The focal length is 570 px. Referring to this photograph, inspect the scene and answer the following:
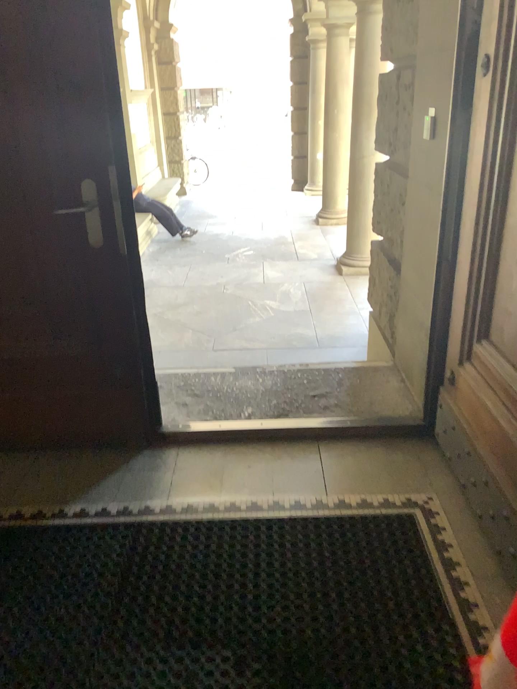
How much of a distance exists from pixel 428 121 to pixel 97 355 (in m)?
1.65

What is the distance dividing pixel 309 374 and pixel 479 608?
1.57m

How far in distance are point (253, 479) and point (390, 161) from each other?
1988mm

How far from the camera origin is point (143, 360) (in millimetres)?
2326

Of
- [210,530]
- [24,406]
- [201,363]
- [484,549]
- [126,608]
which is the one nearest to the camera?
[126,608]

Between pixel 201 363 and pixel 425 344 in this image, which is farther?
pixel 201 363

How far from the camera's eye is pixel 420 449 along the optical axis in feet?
7.91

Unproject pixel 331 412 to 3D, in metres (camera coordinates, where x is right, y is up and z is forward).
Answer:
(0.34, -0.34, 2.63)

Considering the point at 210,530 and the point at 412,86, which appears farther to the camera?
the point at 412,86

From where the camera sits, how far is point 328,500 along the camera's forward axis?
2.13 metres

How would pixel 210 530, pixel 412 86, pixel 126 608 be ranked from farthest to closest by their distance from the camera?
pixel 412 86 > pixel 210 530 > pixel 126 608

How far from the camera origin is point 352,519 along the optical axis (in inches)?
79.9

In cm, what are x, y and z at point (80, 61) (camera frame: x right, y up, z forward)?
(-57, 89, 185)

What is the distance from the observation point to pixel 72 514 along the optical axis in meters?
2.13

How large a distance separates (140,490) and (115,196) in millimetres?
1121

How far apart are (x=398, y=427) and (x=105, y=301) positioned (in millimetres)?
1353

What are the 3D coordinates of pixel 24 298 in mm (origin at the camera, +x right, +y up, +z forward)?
(-890, 146, 2186)

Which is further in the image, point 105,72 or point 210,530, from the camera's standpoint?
point 210,530

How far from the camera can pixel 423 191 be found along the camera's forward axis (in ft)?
8.41

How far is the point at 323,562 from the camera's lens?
1854 mm

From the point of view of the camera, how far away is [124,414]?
2377 millimetres

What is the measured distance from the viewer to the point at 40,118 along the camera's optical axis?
1917 millimetres

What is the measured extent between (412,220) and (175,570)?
2.00 meters
